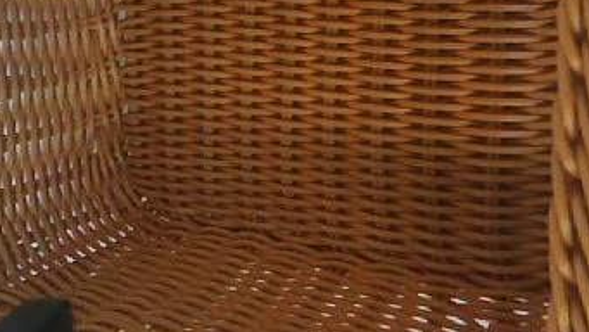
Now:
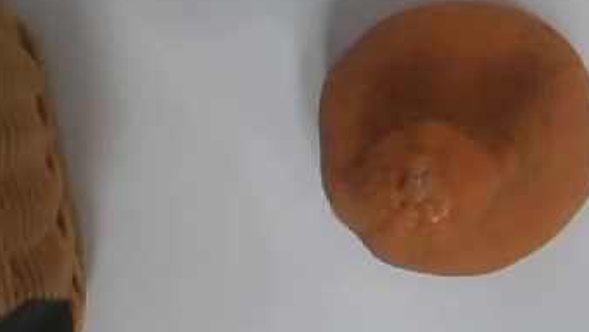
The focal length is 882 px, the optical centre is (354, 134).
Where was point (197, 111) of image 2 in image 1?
out of view
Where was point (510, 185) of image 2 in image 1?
out of view
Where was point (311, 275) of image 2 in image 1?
out of view
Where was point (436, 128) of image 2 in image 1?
out of view
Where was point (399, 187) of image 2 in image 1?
out of view
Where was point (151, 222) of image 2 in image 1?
out of view
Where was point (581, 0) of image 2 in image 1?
out of view
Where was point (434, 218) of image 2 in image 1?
out of view
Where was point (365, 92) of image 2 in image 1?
out of view
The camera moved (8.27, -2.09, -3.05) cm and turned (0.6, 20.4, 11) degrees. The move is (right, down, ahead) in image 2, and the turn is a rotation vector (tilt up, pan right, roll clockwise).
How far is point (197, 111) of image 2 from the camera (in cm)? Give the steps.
Same point in image 1: out of view, so can't triangulate
Estimated depth: about 30.6 cm
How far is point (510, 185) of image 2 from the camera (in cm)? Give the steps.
Same point in image 1: out of view, so can't triangulate
Estimated depth: about 22.8 cm
